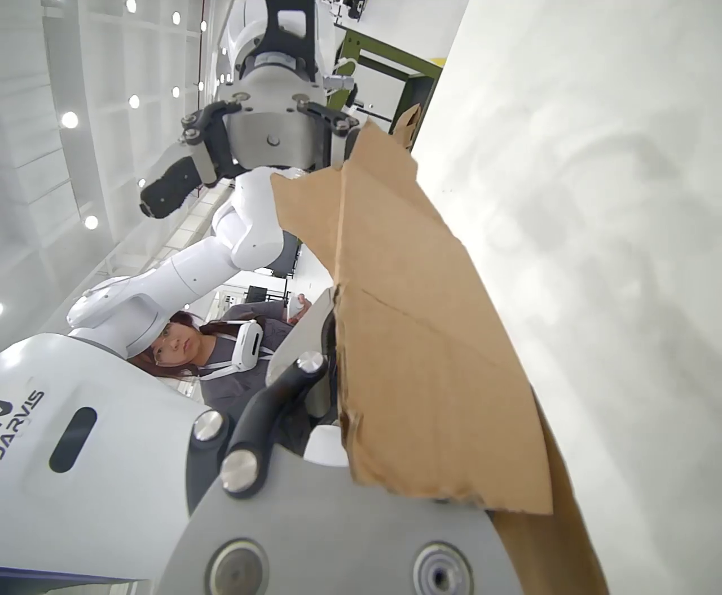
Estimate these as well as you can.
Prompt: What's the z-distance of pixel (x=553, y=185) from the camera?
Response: 25.8 cm.

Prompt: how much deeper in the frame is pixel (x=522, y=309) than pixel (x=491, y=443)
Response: 21.1 cm.

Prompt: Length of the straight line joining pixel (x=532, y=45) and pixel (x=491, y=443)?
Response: 44.5 cm.

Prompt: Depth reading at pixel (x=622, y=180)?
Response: 19.5 cm.

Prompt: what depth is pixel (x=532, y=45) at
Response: 29.2 cm.

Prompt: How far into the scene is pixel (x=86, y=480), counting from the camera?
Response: 25.9 cm.

